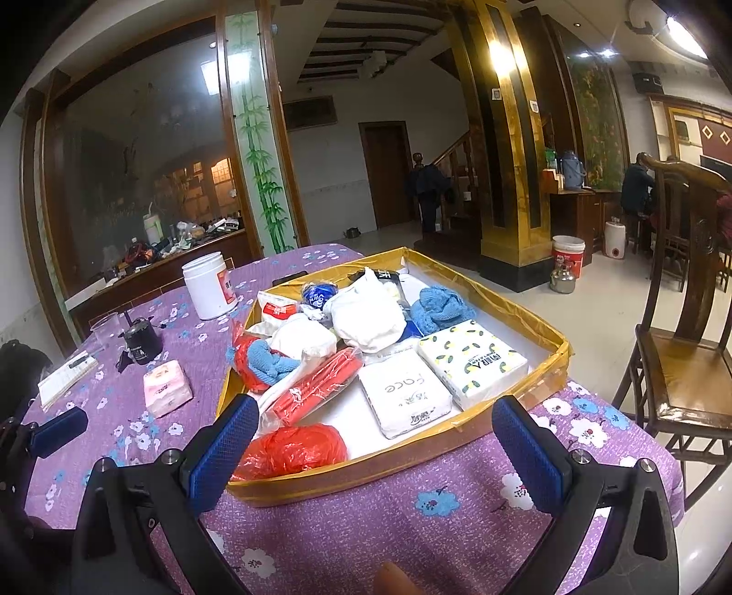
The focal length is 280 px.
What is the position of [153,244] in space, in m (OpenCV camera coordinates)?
(-1.168, -0.379, 1.130)

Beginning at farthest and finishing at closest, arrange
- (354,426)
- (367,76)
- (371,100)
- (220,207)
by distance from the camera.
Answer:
(371,100) > (367,76) > (220,207) > (354,426)

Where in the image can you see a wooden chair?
(681,366)

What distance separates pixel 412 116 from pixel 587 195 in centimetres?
370.4

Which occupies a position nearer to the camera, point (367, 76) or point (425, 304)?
point (425, 304)

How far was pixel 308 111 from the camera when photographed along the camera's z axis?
3.708 meters

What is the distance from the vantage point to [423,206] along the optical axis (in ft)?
10.465

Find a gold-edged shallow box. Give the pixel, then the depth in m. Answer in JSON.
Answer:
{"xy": [457, 431], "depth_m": 0.130}

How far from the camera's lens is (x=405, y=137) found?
14.747 ft

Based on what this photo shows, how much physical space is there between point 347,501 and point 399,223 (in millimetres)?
5331

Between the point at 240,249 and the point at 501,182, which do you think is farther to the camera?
the point at 501,182

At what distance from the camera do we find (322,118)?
385.4 centimetres

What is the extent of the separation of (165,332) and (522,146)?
2.214 metres

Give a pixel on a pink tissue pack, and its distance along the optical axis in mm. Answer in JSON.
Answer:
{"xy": [165, 388], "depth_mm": 231}

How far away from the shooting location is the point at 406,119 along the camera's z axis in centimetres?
427.1

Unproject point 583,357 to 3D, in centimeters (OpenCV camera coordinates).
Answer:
(112.1, 22.3, 118.4)

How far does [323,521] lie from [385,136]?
5.485 m

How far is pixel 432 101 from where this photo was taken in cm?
411.9

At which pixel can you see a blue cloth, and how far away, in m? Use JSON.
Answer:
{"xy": [439, 308], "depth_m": 0.248}

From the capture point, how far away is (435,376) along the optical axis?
0.619 ft

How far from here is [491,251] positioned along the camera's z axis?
212.6cm
